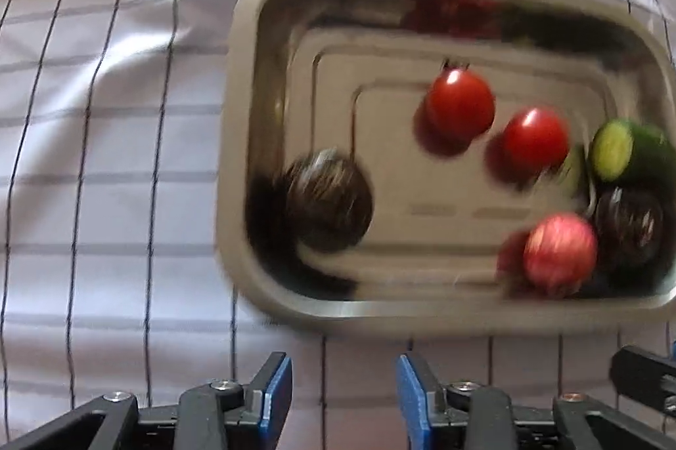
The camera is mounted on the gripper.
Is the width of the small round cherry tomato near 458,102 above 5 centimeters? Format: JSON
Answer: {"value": false}
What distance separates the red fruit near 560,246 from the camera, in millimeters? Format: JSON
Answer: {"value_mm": 212}
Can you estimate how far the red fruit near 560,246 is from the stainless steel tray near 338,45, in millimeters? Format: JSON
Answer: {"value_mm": 152}
